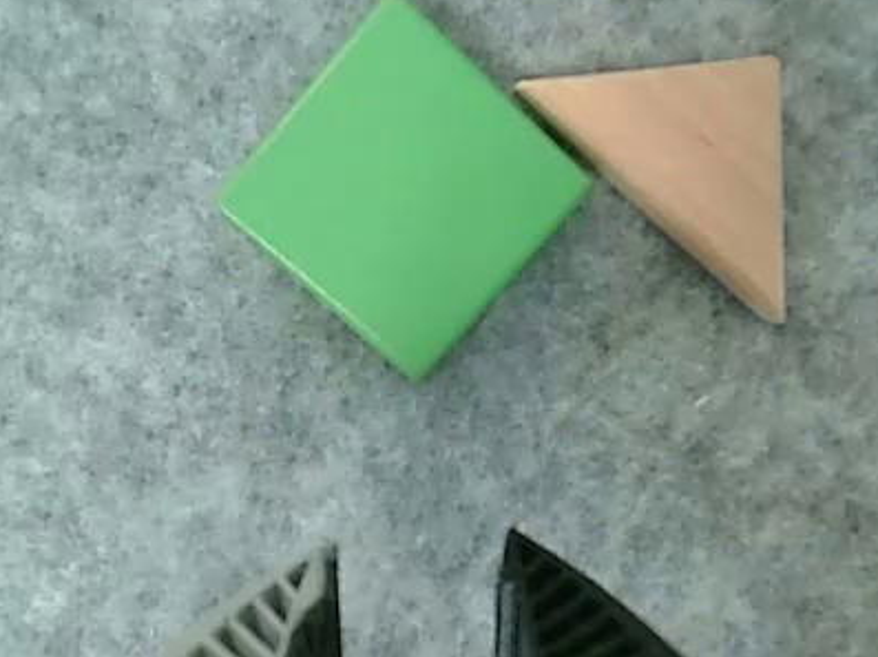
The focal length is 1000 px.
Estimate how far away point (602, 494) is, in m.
0.147
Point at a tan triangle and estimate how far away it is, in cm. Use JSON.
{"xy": [684, 138], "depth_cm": 13.0}
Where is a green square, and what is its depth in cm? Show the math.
Location: (403, 191)
Edge pixels: (304, 96), (507, 280)
Apparent span = sqrt((507 - 304)^2 + (280 - 96)^2) = 274 px
Real span ≈ 3.4 cm
Depth = focal length * real span / apparent span = 1000 * 3.4 / 274 = 12.4 cm
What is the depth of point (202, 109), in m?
0.133
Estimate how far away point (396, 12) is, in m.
0.124
